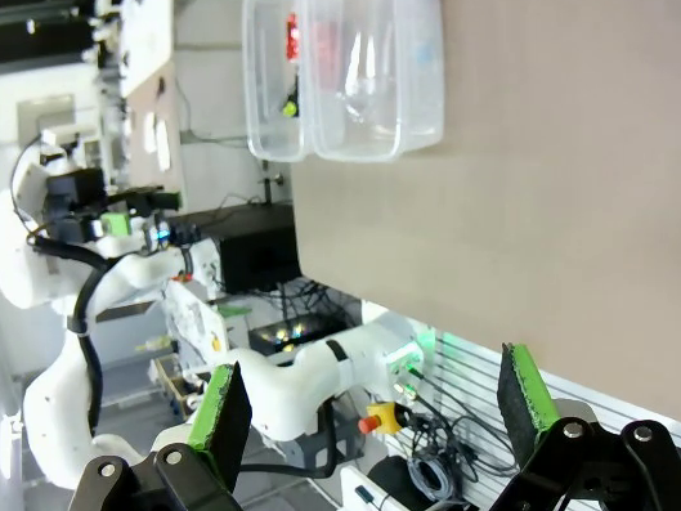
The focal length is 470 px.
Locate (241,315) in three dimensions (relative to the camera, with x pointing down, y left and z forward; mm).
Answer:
(349, 575, 2666)

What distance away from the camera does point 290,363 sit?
35.61 inches

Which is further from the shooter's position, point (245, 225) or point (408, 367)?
point (245, 225)

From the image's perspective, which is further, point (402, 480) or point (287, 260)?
point (287, 260)

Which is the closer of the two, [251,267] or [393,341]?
[393,341]

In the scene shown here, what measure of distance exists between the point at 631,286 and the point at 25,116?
5.122 m

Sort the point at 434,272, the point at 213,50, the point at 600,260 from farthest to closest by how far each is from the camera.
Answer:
the point at 213,50 > the point at 434,272 > the point at 600,260

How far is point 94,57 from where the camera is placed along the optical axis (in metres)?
4.140

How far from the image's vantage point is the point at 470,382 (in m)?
0.866

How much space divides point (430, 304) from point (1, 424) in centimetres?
469.7

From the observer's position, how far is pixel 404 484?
3.542ft

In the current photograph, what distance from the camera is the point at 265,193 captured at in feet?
10.383

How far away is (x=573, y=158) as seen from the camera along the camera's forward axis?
1.532ft

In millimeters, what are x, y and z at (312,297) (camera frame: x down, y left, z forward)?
(255, 171, 2811)

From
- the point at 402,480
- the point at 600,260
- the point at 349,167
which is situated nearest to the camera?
the point at 600,260

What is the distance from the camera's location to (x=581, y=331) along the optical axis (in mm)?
501

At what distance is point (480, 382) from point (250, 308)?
6.601ft

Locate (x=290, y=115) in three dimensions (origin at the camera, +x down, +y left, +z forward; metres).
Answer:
(-0.272, 0.098, 0.880)

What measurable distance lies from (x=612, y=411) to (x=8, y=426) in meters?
5.034

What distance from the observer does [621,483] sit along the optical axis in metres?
0.087

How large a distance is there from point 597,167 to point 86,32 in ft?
16.762

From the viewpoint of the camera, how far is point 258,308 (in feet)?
8.915

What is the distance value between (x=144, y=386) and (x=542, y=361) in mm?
5972
